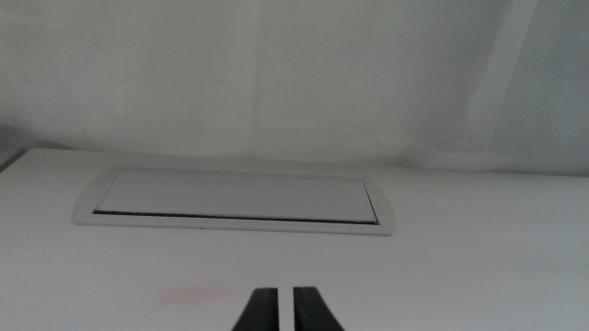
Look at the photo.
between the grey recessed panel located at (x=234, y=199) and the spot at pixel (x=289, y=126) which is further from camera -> the spot at pixel (x=289, y=126)
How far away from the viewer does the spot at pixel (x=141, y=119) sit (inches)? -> 21.2 inches
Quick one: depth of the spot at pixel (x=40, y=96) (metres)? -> 0.521 metres
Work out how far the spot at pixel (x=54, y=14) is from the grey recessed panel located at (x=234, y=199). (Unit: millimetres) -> 289 millimetres
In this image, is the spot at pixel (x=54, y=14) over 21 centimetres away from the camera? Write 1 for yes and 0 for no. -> 1
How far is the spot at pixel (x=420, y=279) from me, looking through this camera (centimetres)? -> 38.2 centimetres
